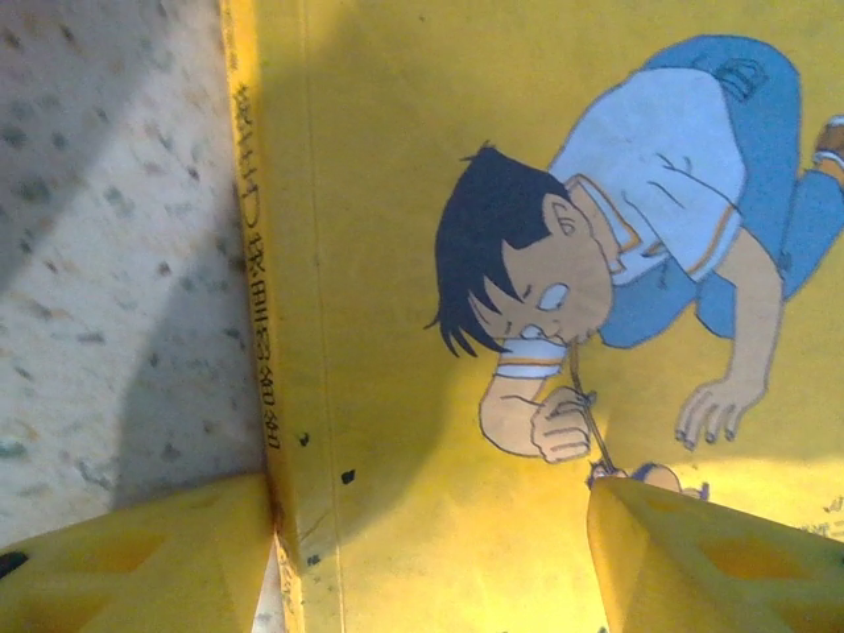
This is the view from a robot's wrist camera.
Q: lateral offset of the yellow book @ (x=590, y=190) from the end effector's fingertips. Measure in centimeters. Should be 2.9 centimeters right.
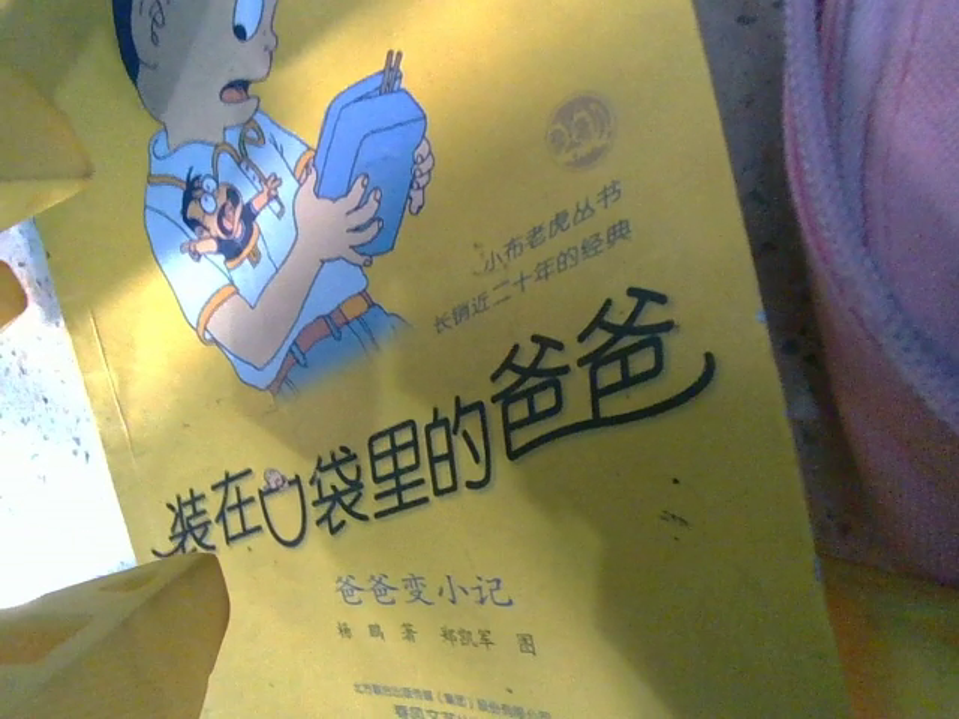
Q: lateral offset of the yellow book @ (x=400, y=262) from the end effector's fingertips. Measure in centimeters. Should be 1.5 centimeters left.
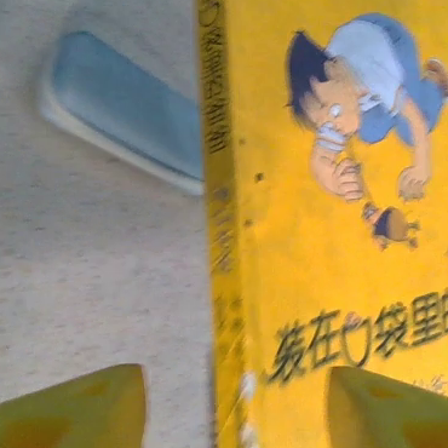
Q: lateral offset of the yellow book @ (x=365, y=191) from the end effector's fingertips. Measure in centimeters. Should be 4.1 centimeters right.
